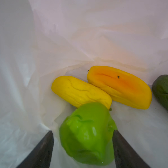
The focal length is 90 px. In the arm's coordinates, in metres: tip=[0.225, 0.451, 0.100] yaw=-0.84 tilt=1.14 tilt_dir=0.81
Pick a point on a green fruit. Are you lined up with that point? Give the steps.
Green fruit: pixel (86, 133)
Spot straight below the gripper: (83, 138)
Error right in the image ~ 0.005 m
Error up in the image ~ 0.004 m
Image right, in the arm's axes = (cos(yaw), sin(yaw)) = (cos(-0.84), sin(-0.84)) = (0.667, -0.745)
Image up, in the arm's axes = (-sin(yaw), cos(yaw)) = (0.745, 0.667)
Move = error right * image right + error up * image up = 0.005 * (0.667, -0.745) + 0.004 * (0.745, 0.667) = (0.006, -0.001) m
New position = tip + move = (0.225, 0.451) + (0.006, -0.001) = (0.231, 0.450) m
Length of the move = sqrt(0.006**2 + (-0.001)**2) = 0.006 m
Lined up (within 0.02 m)? 0.006 < 0.02, so yes
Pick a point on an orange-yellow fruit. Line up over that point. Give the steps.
Orange-yellow fruit: pixel (120, 87)
Spot straight below the gripper: (83, 138)
Error right in the image ~ 0.065 m
Error up in the image ~ 0.080 m
Image right, in the arm's axes = (cos(yaw), sin(yaw)) = (cos(-0.84), sin(-0.84)) = (0.667, -0.745)
Image up, in the arm's axes = (-sin(yaw), cos(yaw)) = (0.745, 0.667)
Move = error right * image right + error up * image up = 0.065 * (0.667, -0.745) + 0.080 * (0.745, 0.667) = (0.103, 0.005) m
New position = tip + move = (0.225, 0.451) + (0.103, 0.005) = (0.328, 0.456) m
Length of the move = sqrt(0.103**2 + 0.005**2) = 0.103 m
Lined up to begin with (within 0.02 m)? 0.103 >= 0.02, so no
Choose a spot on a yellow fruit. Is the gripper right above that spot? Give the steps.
Yellow fruit: pixel (80, 93)
Spot straight below the gripper: (83, 138)
Error right in the image ~ -0.008 m
Error up in the image ~ 0.073 m
Image right, in the arm's axes = (cos(yaw), sin(yaw)) = (cos(-0.84), sin(-0.84)) = (0.667, -0.745)
Image up, in the arm's axes = (-sin(yaw), cos(yaw)) = (0.745, 0.667)
Move = error right * image right + error up * image up = -0.008 * (0.667, -0.745) + 0.073 * (0.745, 0.667) = (0.049, 0.055) m
New position = tip + move = (0.225, 0.451) + (0.049, 0.055) = (0.274, 0.506) m
Length of the move = sqrt(0.049**2 + 0.055**2) = 0.074 m
Lined up (within 0.02 m)? 0.074 >= 0.02, so no
